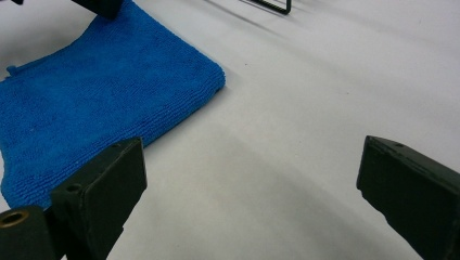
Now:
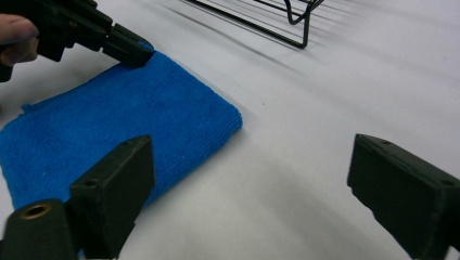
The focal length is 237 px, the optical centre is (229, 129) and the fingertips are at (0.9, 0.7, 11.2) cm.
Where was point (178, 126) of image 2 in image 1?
[164, 83]
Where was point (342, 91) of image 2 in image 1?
[321, 52]
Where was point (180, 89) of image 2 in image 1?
[165, 50]
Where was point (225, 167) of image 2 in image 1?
[208, 122]
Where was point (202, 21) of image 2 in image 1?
out of view
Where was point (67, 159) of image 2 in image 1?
[54, 115]
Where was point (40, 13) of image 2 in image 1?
out of view
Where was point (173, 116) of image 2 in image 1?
[158, 74]
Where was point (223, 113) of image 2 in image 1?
[208, 71]
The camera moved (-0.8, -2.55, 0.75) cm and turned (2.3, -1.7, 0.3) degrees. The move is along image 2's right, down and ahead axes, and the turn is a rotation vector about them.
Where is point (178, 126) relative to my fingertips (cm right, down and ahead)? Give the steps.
Same point in image 1: (164, 83)
Lens distortion: small
Without the rotation = (164, 83) rotated by (-2.3, 1.7, -0.3) degrees = (172, 93)
Disparity in y = 93 − 126 = -33 px
Pixels from centre = 93 − 129 = -36 px
Depth = (focal length × move down − pixels from centre × move ahead) / disparity = (237 × (-2.55) − (-36) × 0.75) / (-33) = (-604.35 − (-27)) / (-33) = -577.35 / (-33) = 17.5 cm
Right of the camera = (x − centre x) × depth / focal length = (178 − 229) × 17.5 / 237 = -3.8 cm
Down from the camera = (y − centre y) × depth / focal length = (126 − 129) × 17.5 / 237 = -0.2 cm
From the fingertips = (right, down, depth) − fingertips = (-3.8, -0.2, 17.5) − (0.9, 0.7, 11.2) = (-4.7, -0.9, 6.3) cm
If I closed now, would that point be between the fingertips? no
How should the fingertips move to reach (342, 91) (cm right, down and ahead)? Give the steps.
Same point in image 1: (321, 52)
Lens distortion: small
Without the rotation = (321, 52) rotated by (-2.3, 1.7, -0.3) degrees = (328, 61)
Disparity in y = 61 − 91 = -30 px
Pixels from centre = 61 − 129 = -68 px
Depth = (focal length × move down − pixels from centre × move ahead) / disparity = (237 × (-2.55) − (-68) × 0.75) / (-30) = (-604.35 − (-51)) / (-30) = -553.35 / (-30) = 18.4 cm
Right of the camera = (x − centre x) × depth / focal length = (342 − 229) × 18.4 / 237 = 8.8 cm
Down from the camera = (y − centre y) × depth / focal length = (91 − 129) × 18.4 / 237 = -3.0 cm
From the fingertips = (right, down, depth) − fingertips = (8.8, -3.0, 18.4) − (0.9, 0.7, 11.2) = (7.9, -3.7, 7.2) cm
If I closed now, would that point be between the fingertips? no
